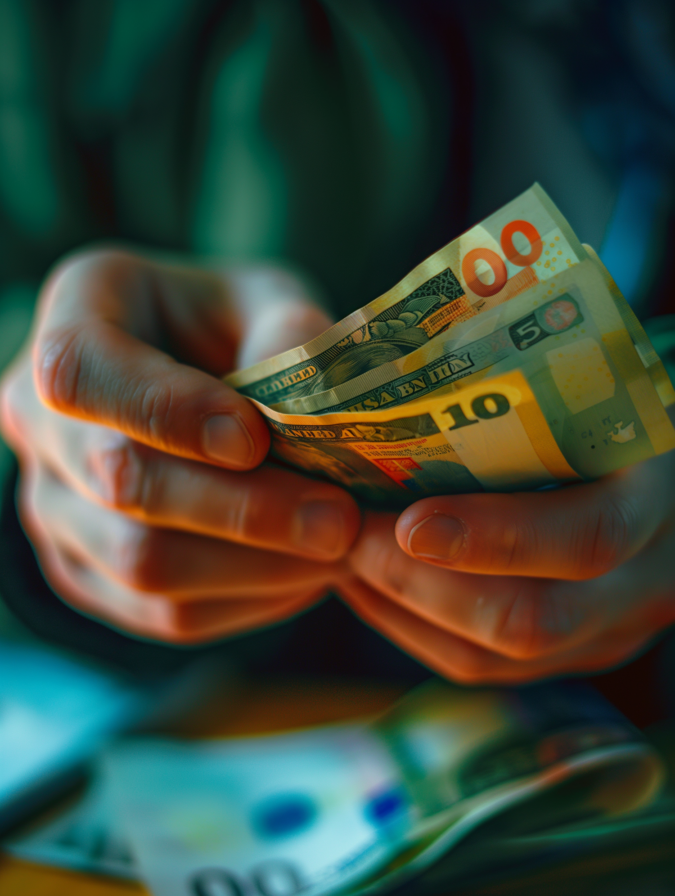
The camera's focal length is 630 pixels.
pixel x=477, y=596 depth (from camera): 17.1 cm
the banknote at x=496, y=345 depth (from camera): 14.8 cm
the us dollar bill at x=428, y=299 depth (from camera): 15.6 cm
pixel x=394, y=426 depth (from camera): 14.8 cm
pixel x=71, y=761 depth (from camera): 20.0 cm
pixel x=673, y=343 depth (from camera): 22.1 cm
